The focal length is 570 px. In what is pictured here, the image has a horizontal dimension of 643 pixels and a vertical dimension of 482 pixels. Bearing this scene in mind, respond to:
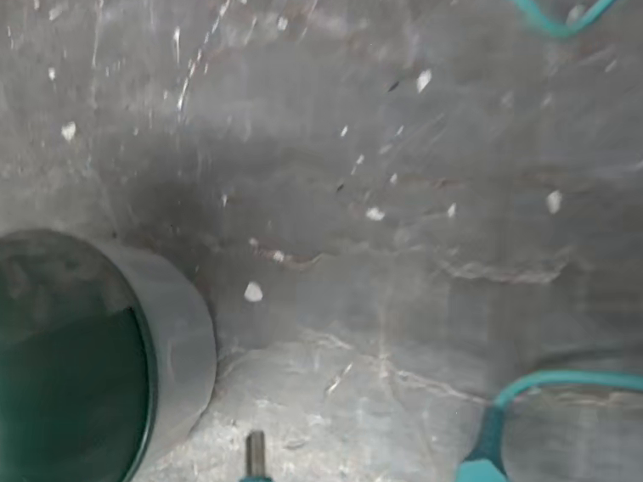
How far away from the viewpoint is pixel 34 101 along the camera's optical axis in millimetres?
259

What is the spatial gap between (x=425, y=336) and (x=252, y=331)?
2.68 inches

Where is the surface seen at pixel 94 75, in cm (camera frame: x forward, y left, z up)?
(25.1, 10.4, 7.0)

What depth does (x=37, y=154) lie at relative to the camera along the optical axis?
25.8 cm

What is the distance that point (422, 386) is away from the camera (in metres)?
0.213

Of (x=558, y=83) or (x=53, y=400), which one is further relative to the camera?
(x=558, y=83)

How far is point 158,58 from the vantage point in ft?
0.798

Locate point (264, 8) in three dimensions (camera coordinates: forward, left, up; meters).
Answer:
(0.231, 0.025, 0.087)

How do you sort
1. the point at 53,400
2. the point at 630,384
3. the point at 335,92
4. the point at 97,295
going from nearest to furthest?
the point at 53,400 < the point at 97,295 < the point at 630,384 < the point at 335,92

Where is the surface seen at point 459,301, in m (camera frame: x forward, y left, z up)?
(0.210, -0.048, -0.021)

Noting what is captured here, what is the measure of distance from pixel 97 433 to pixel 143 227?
10.8cm

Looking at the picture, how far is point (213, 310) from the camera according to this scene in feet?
0.768

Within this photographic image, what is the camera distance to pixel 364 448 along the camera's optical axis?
0.712ft

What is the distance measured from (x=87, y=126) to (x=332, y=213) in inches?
4.75

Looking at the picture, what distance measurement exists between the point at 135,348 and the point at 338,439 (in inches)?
3.53

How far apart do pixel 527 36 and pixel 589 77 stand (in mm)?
24

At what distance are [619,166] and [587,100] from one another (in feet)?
0.076

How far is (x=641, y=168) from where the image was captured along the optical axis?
198mm

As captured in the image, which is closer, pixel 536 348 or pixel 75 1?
pixel 536 348

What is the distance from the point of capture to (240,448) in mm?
229

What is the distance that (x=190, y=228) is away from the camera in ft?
0.779

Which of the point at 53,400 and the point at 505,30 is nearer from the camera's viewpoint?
the point at 53,400

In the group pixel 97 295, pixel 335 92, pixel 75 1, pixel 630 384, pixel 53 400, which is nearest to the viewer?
pixel 53 400
